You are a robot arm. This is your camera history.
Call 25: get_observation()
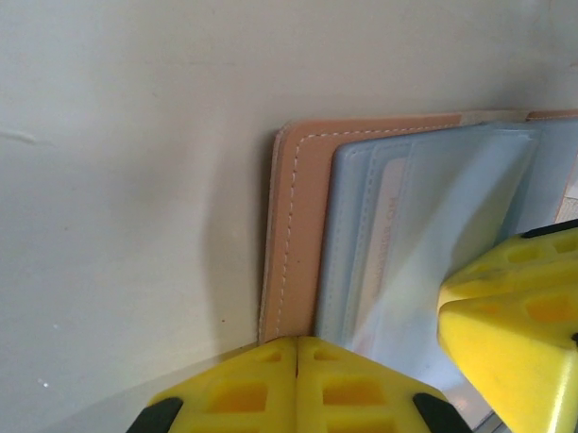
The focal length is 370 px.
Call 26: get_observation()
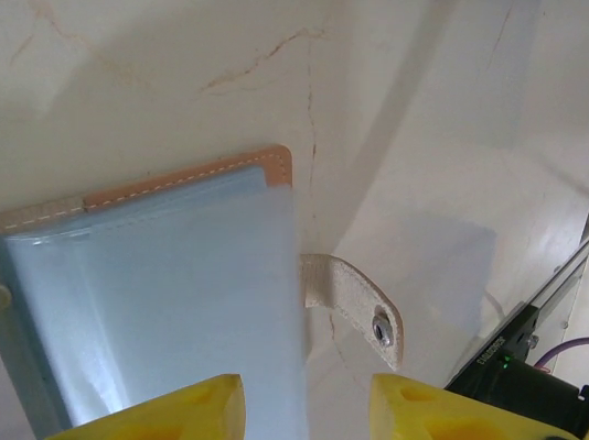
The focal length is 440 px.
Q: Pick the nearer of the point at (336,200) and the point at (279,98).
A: The point at (279,98).
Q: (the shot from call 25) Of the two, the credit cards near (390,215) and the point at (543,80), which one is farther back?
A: The point at (543,80).
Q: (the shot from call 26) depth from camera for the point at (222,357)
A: 12.3 centimetres.
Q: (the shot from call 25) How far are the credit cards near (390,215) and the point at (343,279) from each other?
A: 1.9 centimetres.
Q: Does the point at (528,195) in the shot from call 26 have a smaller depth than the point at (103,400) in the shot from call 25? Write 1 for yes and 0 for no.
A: 0
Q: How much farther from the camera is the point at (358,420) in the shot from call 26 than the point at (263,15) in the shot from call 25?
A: 15.7 centimetres.
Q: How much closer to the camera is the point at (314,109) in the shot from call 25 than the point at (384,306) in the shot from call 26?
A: 5.1 centimetres.
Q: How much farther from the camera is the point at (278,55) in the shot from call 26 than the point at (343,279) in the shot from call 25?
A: 3.3 centimetres.
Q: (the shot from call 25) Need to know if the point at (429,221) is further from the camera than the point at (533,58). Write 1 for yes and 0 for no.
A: 0
